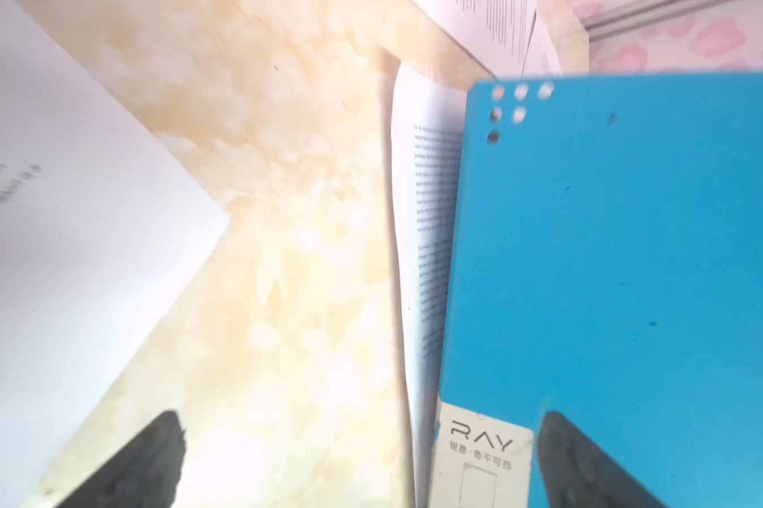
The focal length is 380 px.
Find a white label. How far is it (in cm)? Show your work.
Location: (478, 507)
Edges: (432, 474), (529, 485)
Span in the image = √((529 - 432)² + (485 - 474)²) = 98 px
Real span ≈ 6.0 cm
Distance = focal length · real span / span in the image = 380 · 6.0 / 98 = 23.3 cm
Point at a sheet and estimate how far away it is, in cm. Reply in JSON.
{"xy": [23, 228], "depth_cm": 12.2}
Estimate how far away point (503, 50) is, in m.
0.386
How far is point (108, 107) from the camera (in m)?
0.140
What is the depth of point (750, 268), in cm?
19.1
